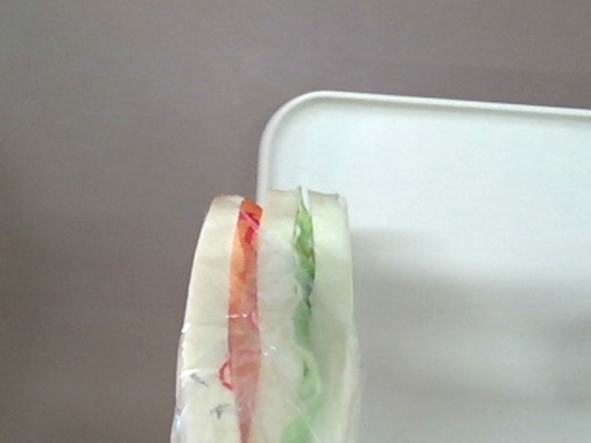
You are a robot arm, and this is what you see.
depth from camera for the wrapped wedge sandwich near x=269, y=392
[mm]

142 mm

depth from camera for the spot at x=244, y=380
[mm]

144 mm

depth from camera for the spot at x=260, y=272
[mm]

166 mm

depth from camera for the spot at x=501, y=14
[mm]

316 mm

depth from camera for the spot at x=248, y=95
[mm]

335 mm

depth from camera for the spot at x=143, y=199
[mm]

346 mm

How far does the camera sit from the spot at x=473, y=118 in mm?

316 mm

camera to the spot at x=66, y=115 distance pls
[mm]

348 mm

